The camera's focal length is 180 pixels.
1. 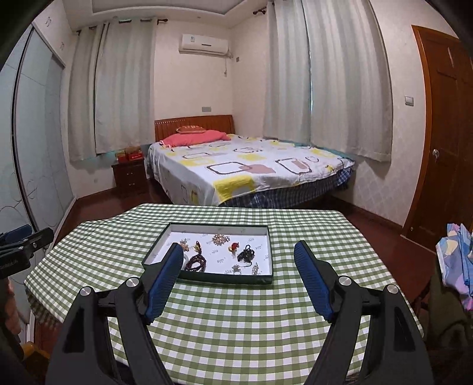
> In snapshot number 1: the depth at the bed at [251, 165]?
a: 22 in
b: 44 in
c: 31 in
b
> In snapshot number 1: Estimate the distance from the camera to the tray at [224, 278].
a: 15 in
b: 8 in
a
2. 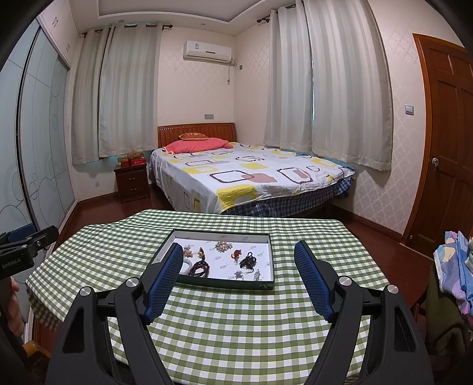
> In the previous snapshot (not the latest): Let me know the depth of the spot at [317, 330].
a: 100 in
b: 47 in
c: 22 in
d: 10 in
d
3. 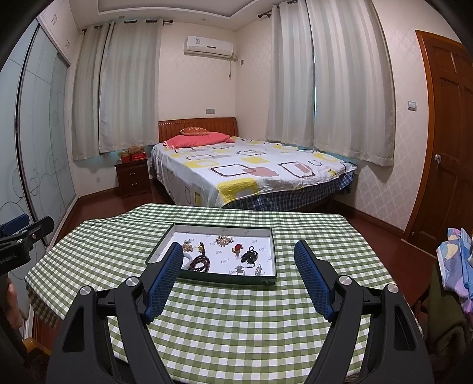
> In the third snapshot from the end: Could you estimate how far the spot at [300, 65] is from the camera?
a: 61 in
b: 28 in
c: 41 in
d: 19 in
a
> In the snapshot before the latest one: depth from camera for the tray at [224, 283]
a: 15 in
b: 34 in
a
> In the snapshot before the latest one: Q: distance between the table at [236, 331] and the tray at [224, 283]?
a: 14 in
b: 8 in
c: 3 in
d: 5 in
d
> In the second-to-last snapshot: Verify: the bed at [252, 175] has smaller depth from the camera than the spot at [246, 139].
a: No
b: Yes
b
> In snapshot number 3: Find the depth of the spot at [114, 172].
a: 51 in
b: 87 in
b
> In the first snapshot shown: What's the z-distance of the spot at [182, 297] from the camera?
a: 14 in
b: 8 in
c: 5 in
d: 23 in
a
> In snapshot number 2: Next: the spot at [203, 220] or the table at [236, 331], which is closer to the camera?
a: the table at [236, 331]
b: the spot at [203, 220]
a
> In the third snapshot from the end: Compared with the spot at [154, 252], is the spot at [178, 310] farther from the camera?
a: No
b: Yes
a
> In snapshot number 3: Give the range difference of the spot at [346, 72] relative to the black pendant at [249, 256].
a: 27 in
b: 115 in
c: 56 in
a
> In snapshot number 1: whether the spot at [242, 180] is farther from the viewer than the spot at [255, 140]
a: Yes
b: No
b
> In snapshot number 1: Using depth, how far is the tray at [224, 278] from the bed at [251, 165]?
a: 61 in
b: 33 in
b
